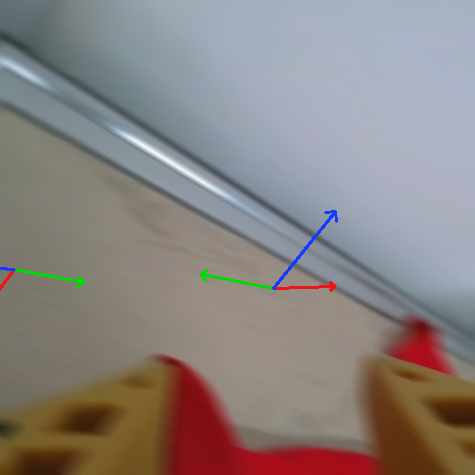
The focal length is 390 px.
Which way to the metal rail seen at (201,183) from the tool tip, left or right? left
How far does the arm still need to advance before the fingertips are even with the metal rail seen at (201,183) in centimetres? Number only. 22.1
